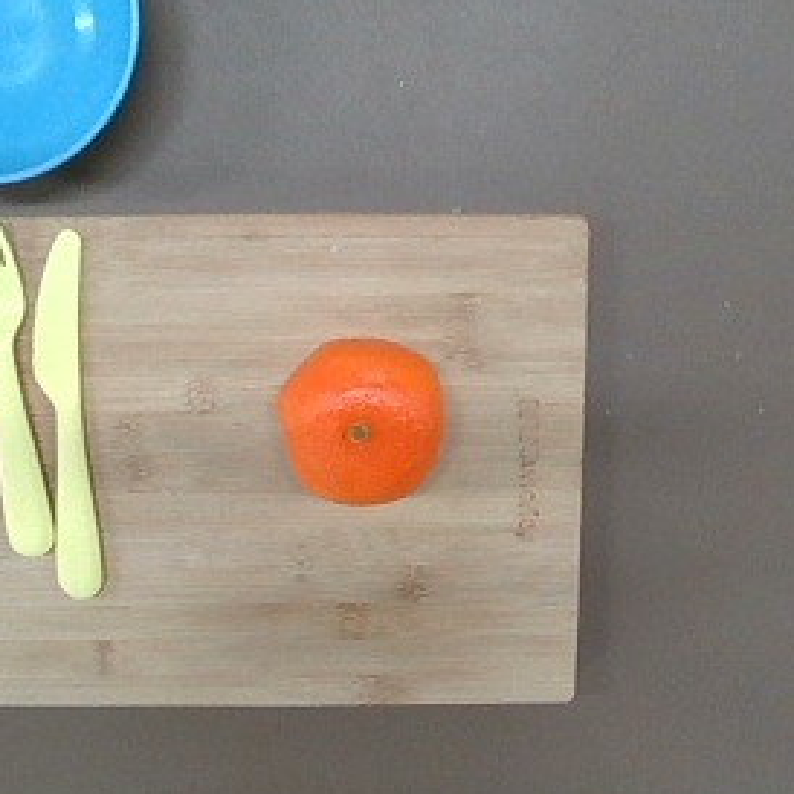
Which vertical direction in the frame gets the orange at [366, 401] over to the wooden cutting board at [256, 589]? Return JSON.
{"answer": "down"}

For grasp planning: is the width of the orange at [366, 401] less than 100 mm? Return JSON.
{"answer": true}

